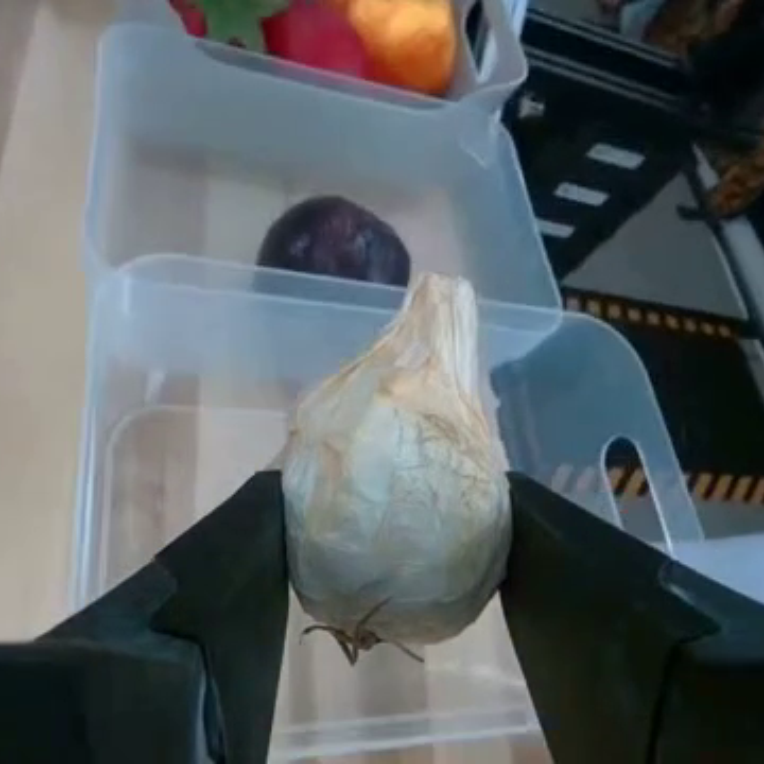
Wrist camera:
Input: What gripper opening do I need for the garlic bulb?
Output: I'd estimate 3.2 cm.
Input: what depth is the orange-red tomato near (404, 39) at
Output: Its depth is about 33.8 cm.
